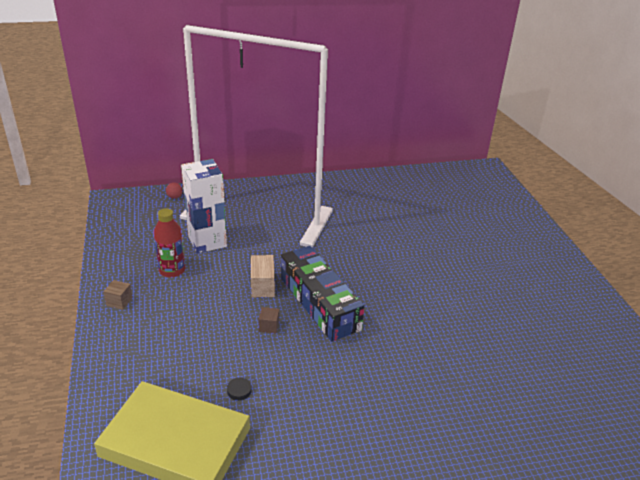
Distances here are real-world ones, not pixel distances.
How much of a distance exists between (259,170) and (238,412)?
2.922ft

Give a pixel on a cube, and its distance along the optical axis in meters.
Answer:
(269, 320), 1.250 meters

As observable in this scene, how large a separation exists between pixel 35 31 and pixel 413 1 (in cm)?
427.3

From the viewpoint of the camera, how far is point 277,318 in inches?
49.58

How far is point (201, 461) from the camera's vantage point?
99.5 cm

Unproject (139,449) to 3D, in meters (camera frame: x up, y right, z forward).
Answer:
(-0.320, -0.276, 1.008)

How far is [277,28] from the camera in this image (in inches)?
63.11

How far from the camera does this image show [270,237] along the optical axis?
1522mm

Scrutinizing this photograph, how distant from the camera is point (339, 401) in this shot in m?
1.14

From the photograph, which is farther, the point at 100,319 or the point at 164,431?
the point at 100,319

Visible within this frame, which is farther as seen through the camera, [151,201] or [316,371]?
[151,201]

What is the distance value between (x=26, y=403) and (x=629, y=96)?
2939mm

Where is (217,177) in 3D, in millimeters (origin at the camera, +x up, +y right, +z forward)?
(130, -214, 1374)

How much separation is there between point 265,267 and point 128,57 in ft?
2.09

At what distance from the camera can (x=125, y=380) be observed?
1.16 meters

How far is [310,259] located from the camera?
1.35 m

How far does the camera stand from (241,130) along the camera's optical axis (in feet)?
5.71

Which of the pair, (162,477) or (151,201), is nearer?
(162,477)
